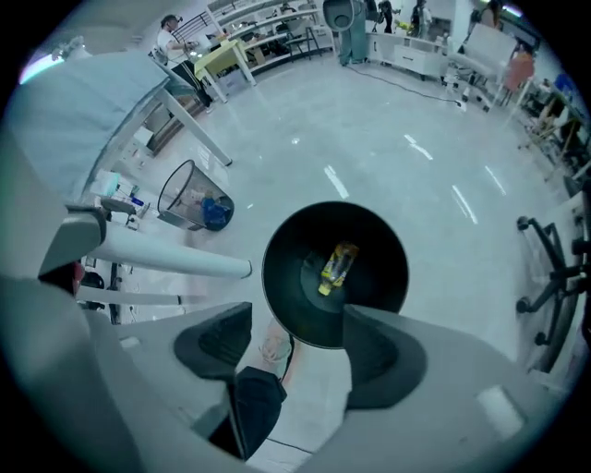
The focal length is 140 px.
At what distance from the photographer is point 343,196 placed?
49.6cm

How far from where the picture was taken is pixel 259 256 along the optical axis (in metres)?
0.525

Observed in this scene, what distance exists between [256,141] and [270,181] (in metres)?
0.405

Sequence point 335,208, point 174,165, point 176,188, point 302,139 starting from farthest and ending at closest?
1. point 174,165
2. point 302,139
3. point 176,188
4. point 335,208

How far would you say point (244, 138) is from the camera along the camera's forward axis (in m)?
0.846

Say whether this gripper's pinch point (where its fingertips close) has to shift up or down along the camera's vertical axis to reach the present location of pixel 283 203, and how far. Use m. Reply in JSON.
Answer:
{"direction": "up", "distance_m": 0.187}

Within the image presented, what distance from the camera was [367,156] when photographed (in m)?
0.516

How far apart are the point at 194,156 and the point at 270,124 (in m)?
0.803

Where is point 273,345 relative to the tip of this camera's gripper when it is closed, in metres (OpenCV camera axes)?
(-0.056, 0.251, 0.222)

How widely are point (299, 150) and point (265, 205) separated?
34.0 cm

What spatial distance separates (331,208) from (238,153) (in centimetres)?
85.5

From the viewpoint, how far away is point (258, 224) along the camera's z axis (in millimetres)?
569

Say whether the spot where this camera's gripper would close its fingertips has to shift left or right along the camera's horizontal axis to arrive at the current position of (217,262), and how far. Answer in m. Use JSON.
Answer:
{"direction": "left", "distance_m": 0.230}

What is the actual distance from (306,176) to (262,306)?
54.5cm

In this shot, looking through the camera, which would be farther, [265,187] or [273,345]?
[265,187]

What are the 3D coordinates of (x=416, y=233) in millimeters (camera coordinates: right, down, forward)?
(404, -10, 380)

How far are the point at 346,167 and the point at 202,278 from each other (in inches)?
32.34

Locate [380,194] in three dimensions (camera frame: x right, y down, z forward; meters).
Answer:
(0.311, -0.154, 0.455)

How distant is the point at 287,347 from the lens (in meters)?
0.334

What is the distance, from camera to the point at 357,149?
1.775 ft

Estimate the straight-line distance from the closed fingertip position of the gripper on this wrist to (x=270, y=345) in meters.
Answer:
0.341

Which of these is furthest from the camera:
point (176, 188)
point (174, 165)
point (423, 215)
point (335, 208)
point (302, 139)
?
point (174, 165)

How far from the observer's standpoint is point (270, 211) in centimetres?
57.2

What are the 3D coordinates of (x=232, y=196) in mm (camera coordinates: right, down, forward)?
(-334, -209, 675)

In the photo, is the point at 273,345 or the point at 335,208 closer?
the point at 335,208

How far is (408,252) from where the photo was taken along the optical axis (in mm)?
374

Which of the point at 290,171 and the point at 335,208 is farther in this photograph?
the point at 290,171
